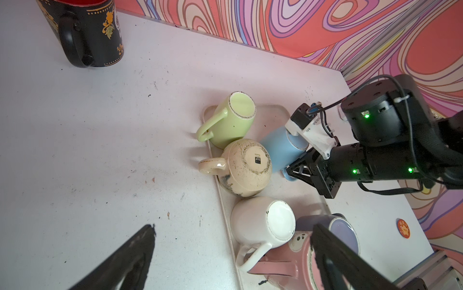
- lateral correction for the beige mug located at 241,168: Right
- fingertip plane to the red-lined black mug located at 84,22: 25.4 cm
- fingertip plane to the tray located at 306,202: 22.8 cm
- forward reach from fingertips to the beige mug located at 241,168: 15.8 cm
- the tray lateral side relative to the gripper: Right
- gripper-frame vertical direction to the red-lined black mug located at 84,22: Up
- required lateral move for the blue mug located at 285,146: Right
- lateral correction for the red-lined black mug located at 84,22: Left
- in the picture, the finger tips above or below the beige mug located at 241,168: Below
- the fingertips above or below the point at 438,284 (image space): Above
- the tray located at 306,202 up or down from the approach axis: Down
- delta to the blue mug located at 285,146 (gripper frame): Right: 10.9 cm, down: 6.5 cm, forward: 22.4 cm
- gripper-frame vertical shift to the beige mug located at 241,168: Down: 6.7 cm
